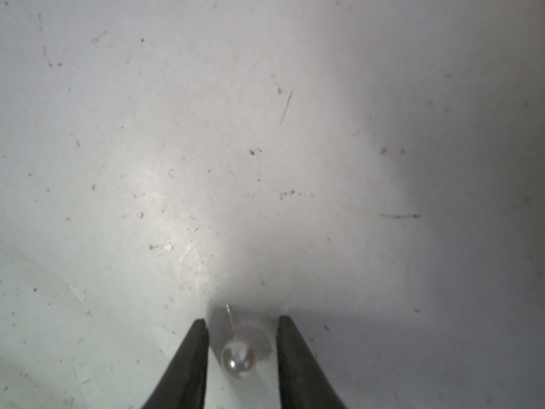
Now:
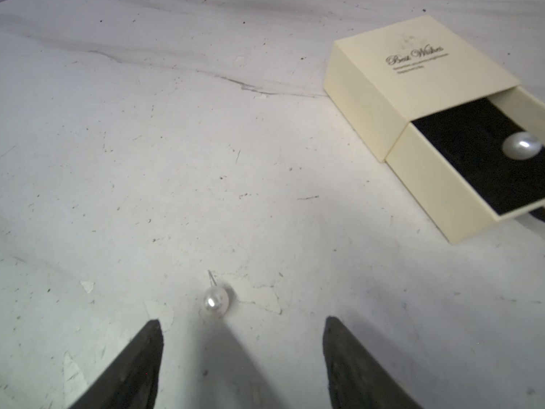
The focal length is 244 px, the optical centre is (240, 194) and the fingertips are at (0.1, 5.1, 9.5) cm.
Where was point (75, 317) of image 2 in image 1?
[72, 325]
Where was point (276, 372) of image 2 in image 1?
out of view
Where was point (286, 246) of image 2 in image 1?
[343, 290]
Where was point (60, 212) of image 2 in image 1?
[14, 179]
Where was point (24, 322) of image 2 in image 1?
[20, 319]
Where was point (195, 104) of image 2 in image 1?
out of view
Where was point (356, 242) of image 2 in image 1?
[454, 302]
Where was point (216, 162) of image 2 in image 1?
[245, 116]
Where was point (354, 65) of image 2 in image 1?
out of view
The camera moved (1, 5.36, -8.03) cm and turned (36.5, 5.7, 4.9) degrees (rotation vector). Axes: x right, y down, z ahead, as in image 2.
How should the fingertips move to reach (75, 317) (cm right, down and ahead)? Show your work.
Same point in image 1: (72, 325)
Lens distortion: small
Without the rotation = (72, 325) rotated by (-36.5, -5.7, -4.9) degrees = (-180, 839)
Parallax in y = 839 - 317 = 522 px
Pixels from centre = 839 - 194 = 645 px
Depth = (focal length × move down - pixels from centre × move ahead) / parallax = (244 × 5.36 - 645 × (-8.03)) / 522 = (1307.84 - (-5179.35)) / 522 = 6487.19 / 522 = 12.4 cm
Right of the camera ≈ -8.4 cm
Down from the camera ≈ 5.8 cm
Offset = (right, down, depth) - fingertips = (-8.4, 5.8, 12.4) - (0.1, 5.1, 9.5) = (-8.5, 0.7, 2.9) cm
Between the fingers? no
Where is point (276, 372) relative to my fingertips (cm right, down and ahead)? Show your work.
Same point in image 1: out of view, so can't triangulate
Estimated depth ≈ 11.0 cm
Right of the camera ≈ 1.7 cm
Down from the camera ≈ 7.5 cm
Offset = (right, down, depth) - fingertips = (1.7, 7.5, 11.0) - (0.1, 5.1, 9.5) = (1.6, 2.4, 1.5) cm
Between the fingers? no
